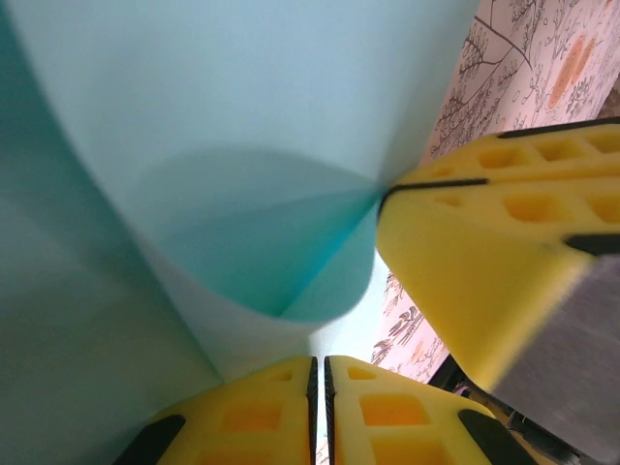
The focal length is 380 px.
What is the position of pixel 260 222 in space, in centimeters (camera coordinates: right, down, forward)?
(-0.9, -0.2, 6.3)

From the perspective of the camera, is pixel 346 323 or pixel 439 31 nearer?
pixel 439 31

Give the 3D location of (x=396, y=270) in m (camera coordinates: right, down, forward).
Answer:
(0.019, 0.008, 0.085)

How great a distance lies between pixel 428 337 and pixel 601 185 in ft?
0.60

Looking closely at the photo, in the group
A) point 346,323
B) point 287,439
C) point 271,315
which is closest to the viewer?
point 287,439

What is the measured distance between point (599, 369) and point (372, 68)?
67 millimetres

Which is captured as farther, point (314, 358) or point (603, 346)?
point (314, 358)

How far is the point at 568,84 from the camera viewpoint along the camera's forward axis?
22.6 centimetres

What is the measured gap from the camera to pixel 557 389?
7.1 cm

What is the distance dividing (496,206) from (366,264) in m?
0.04

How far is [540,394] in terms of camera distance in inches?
2.85

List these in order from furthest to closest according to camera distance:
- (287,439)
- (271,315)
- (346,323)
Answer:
(346,323) > (271,315) > (287,439)

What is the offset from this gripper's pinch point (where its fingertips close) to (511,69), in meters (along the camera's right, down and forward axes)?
(0.068, -0.092, 0.037)

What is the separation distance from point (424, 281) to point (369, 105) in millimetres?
37

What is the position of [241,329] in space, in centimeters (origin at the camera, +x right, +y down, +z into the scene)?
(-1.4, 1.8, 7.2)

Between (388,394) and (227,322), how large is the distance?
33 mm

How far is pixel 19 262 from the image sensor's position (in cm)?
3.7

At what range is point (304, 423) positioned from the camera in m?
0.06

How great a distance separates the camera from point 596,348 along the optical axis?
6.4 cm

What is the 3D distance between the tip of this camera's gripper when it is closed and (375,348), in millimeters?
63

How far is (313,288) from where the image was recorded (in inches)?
3.42

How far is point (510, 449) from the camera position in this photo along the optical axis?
0.05 meters

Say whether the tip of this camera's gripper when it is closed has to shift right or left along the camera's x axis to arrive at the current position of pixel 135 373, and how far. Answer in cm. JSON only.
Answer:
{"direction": "left", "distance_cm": 2.8}

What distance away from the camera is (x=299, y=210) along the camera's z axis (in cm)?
7.0

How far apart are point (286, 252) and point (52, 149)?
1.72 inches

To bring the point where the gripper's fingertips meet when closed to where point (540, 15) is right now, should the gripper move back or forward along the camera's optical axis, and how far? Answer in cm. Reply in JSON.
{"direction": "forward", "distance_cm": 3.5}
